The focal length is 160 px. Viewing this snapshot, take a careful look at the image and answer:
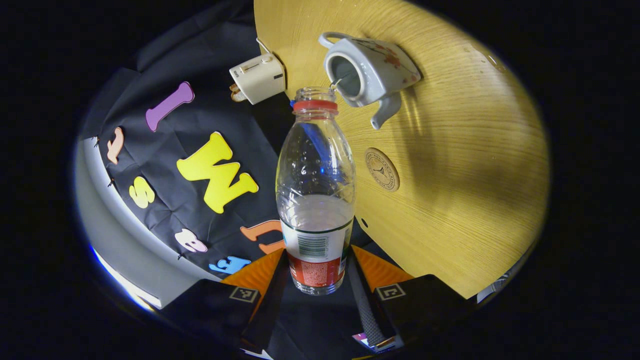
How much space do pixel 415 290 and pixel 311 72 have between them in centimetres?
40.4

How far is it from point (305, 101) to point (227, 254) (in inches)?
40.06

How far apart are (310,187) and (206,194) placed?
72.8cm

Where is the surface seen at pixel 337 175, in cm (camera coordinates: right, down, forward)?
(1.0, -0.5, 9.4)

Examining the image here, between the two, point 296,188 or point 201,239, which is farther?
point 201,239

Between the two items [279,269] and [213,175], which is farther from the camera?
[213,175]

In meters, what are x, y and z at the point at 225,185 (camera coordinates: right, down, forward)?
(-0.412, 0.011, 0.609)

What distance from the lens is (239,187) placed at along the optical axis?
24.59 inches

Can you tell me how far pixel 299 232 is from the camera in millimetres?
100

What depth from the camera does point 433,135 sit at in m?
0.128

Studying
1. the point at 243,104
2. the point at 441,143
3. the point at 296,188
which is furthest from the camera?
the point at 243,104

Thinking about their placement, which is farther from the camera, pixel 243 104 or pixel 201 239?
pixel 201 239

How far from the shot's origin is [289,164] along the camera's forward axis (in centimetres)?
9.5

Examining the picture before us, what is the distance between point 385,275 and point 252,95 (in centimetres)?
55.2

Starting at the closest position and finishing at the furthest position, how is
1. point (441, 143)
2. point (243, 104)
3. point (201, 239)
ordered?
point (441, 143) → point (243, 104) → point (201, 239)

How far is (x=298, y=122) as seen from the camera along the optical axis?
0.096 meters

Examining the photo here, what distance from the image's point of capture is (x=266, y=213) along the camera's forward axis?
0.701 meters

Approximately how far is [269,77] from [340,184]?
1.428ft

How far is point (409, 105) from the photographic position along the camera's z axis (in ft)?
0.434

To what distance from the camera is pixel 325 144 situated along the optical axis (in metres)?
0.094

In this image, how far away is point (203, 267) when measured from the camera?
78.1cm

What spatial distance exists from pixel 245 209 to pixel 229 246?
0.320 metres

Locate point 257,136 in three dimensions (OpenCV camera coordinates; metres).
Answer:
(-0.241, -0.208, 0.561)
